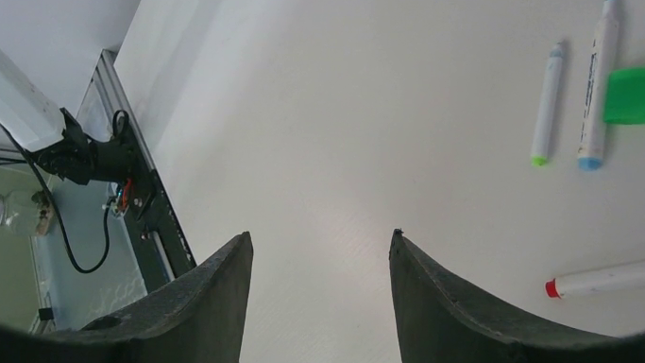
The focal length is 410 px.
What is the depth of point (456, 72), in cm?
31.7
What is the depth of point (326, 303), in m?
0.384
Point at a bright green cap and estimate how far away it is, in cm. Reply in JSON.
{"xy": [635, 94], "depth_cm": 23.2}
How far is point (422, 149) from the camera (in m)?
0.331
